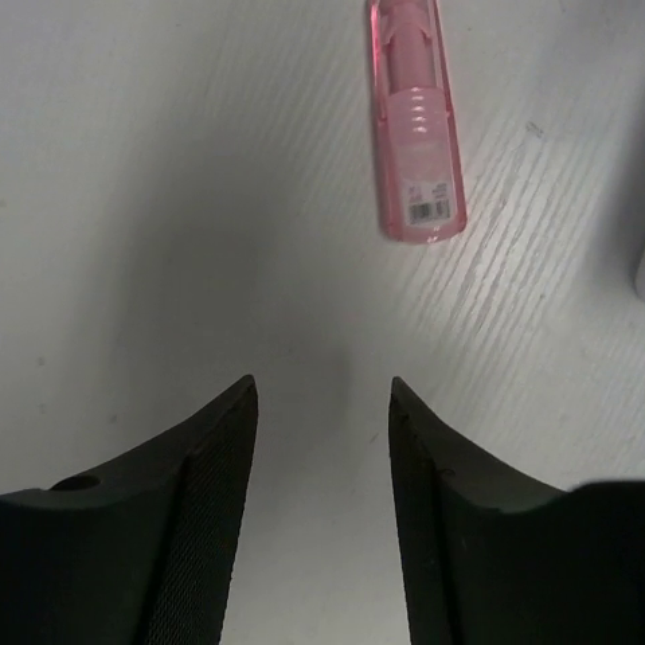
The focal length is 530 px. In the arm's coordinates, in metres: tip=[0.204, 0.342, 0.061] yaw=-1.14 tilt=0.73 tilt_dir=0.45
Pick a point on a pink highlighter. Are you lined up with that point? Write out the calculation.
Pink highlighter: pixel (418, 147)
Going straight down, the gripper lands at: (328, 355)
Gap right in the picture ≈ 0.030 m
Gap up in the picture ≈ 0.072 m
Picture right, in the arm's axes = (cos(yaw), sin(yaw)) = (cos(-1.14), sin(-1.14)) = (0.418, -0.909)
Picture up, in the arm's axes = (-sin(yaw), cos(yaw)) = (0.909, 0.418)
Move = gap right × picture right + gap up × picture up = 0.030 × (0.418, -0.909) + 0.072 × (0.909, 0.418) = (0.078, 0.003) m
Goal = tip + move = (0.204, 0.342) + (0.078, 0.003) = (0.282, 0.345) m
Length of the move = √(0.078² + 0.003²) = 0.078 m
Lined up (within 0.02 m)? 0.078 ≥ 0.02, so no
